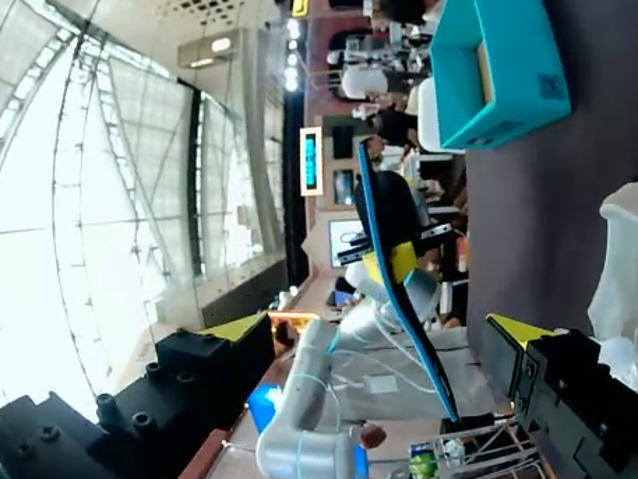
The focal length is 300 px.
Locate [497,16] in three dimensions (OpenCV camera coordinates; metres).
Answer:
(0.251, -0.336, 0.283)

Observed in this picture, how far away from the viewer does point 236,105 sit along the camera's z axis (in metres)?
6.093

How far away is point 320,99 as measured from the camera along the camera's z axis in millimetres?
6745

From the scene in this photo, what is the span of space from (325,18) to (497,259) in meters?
6.983

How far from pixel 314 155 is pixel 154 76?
4374mm

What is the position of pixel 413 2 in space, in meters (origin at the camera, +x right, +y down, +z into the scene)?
(0.338, -0.970, 0.868)

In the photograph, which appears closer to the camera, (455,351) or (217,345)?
(217,345)

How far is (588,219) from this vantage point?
0.942ft

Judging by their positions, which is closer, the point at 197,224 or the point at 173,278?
the point at 173,278

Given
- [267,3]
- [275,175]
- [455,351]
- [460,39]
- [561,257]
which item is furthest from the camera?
[275,175]

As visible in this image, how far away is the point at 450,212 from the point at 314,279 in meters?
5.405

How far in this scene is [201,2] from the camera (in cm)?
432.5

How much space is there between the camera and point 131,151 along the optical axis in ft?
13.974

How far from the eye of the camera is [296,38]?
5.732 m

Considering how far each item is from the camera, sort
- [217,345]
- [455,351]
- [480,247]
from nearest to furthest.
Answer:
[217,345]
[480,247]
[455,351]

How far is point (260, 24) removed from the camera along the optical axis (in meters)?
5.267

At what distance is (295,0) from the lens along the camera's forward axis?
4593mm

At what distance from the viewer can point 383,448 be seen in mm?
2608

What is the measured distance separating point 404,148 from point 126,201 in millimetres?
4397

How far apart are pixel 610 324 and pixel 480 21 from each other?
43.2 centimetres

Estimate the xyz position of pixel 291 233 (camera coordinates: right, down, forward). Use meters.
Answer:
(-0.749, -0.142, 7.856)

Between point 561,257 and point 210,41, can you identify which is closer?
point 561,257

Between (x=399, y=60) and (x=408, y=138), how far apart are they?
7.275 feet
